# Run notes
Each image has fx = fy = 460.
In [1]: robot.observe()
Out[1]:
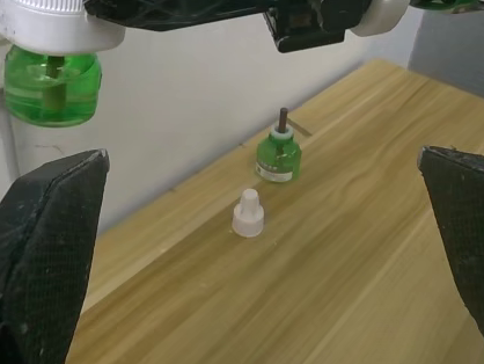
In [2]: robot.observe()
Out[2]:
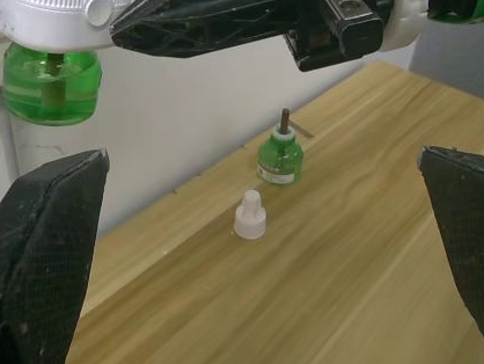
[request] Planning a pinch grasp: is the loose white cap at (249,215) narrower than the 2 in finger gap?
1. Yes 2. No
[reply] 1. Yes
